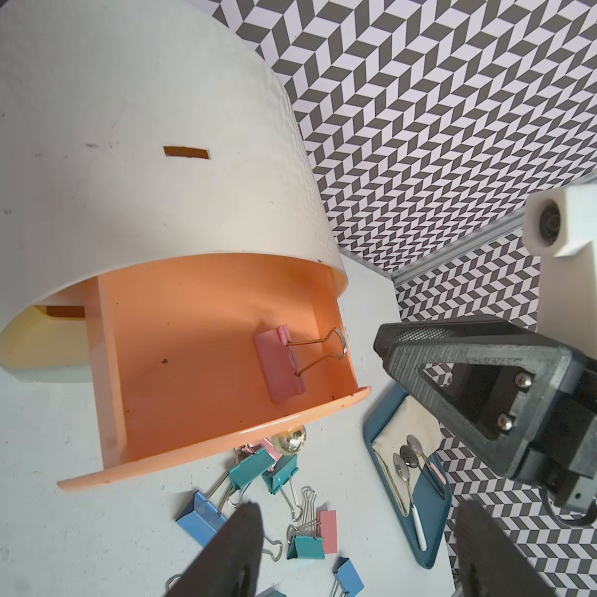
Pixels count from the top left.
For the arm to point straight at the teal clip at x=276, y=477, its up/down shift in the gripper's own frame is 0.285m down.
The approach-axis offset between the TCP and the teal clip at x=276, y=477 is 0.240m.
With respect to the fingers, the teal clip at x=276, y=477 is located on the left.
